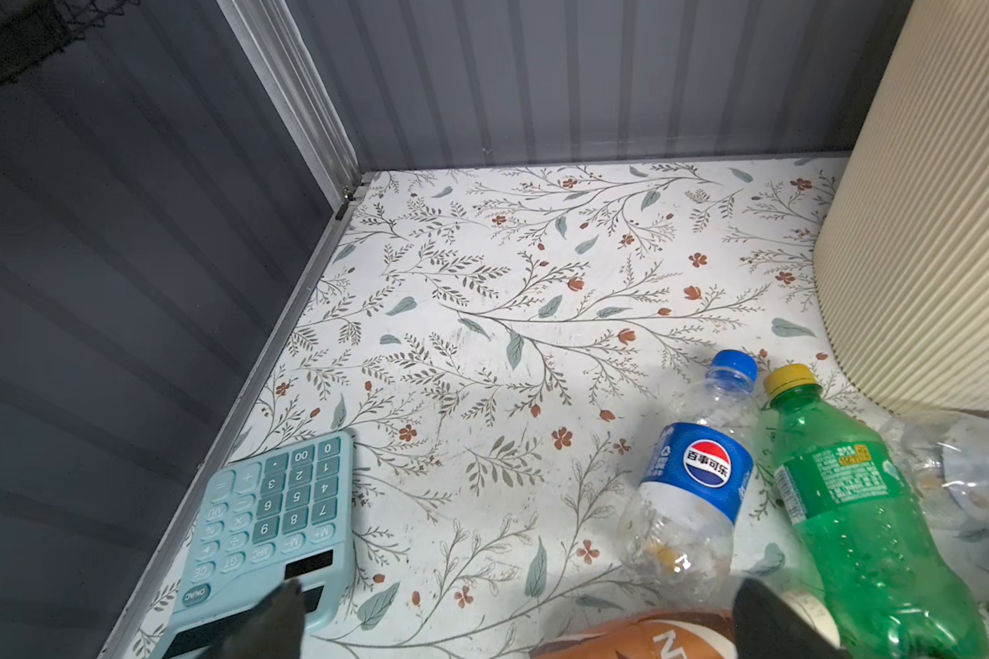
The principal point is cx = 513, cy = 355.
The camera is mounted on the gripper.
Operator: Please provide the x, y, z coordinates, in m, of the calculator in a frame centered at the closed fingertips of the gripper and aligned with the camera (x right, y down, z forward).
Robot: (-0.174, 0.058, 0.217)
